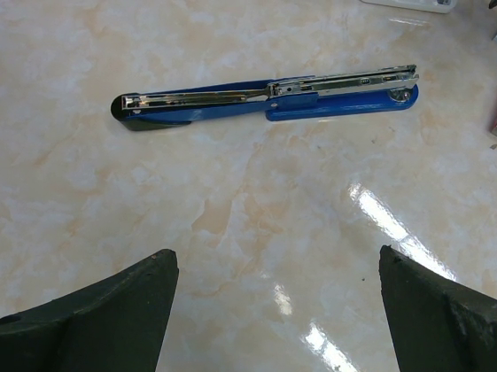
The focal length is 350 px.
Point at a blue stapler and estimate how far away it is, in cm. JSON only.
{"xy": [388, 89], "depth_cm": 32.4}
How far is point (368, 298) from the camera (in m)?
0.303
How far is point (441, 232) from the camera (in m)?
0.318
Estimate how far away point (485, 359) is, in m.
0.070
